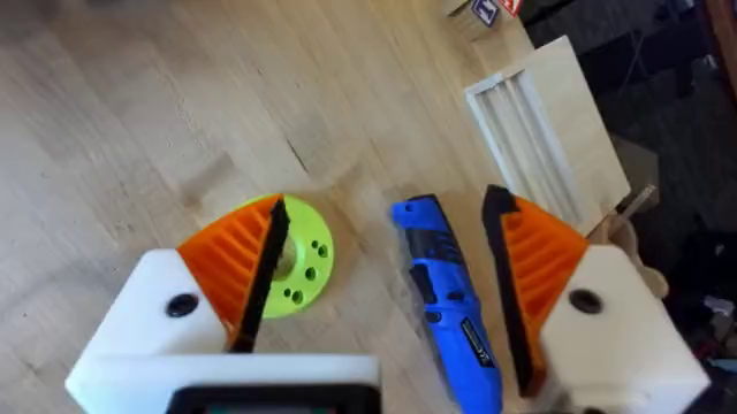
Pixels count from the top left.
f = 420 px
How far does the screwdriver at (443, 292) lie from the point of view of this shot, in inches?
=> Approximately 13.0 in
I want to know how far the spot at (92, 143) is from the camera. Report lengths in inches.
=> Approximately 10.6 in
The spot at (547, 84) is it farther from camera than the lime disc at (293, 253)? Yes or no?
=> Yes
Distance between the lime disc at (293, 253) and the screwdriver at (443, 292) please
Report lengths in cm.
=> Approximately 12.1 cm
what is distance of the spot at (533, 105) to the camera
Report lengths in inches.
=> Approximately 16.0 in
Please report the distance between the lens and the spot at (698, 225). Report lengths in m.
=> Approximately 2.213 m
